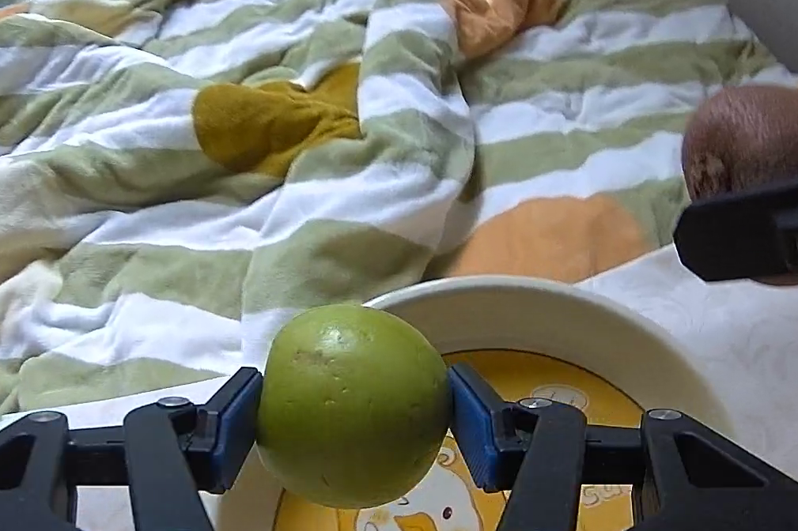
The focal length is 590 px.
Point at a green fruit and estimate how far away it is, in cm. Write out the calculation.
Location: (357, 397)
Endpoints: (262, 394), (449, 421)
Apparent span = sqrt((449 - 262)**2 + (421 - 394)**2) = 189 px
Physical span ~ 4.1 cm
Distance from the camera = focal length * physical span / apparent span = 590 * 4.1 / 189 = 12.8 cm
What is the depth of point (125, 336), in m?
0.45
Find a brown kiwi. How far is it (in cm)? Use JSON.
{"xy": [749, 137], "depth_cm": 10.2}
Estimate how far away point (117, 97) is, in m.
0.61
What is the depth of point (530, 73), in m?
0.66
